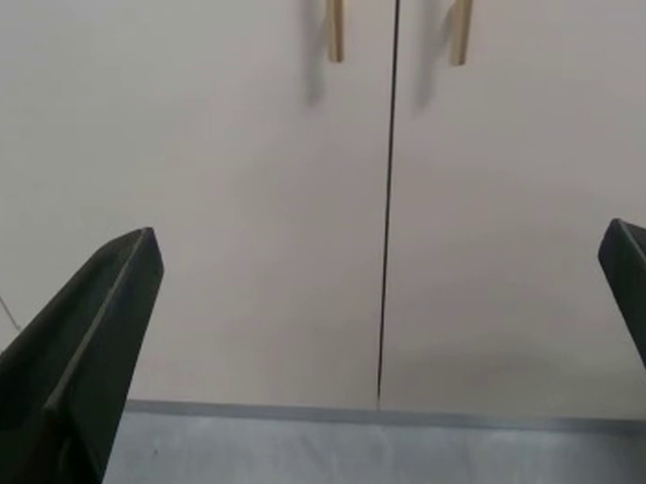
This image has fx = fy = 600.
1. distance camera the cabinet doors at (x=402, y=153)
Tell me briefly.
I'd estimate 485 mm.
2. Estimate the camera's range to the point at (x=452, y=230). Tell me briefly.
That's 539 mm.
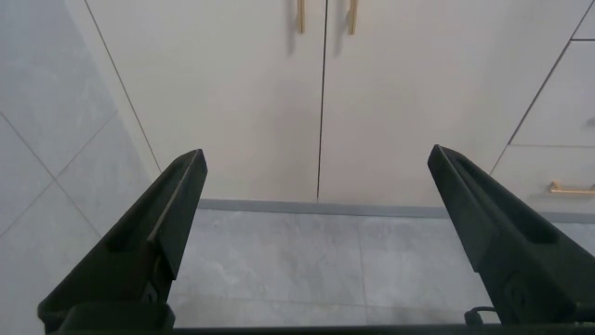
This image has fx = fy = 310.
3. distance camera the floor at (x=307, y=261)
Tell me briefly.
I'd estimate 865 mm.
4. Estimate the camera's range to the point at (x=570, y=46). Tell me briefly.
That's 528 mm.
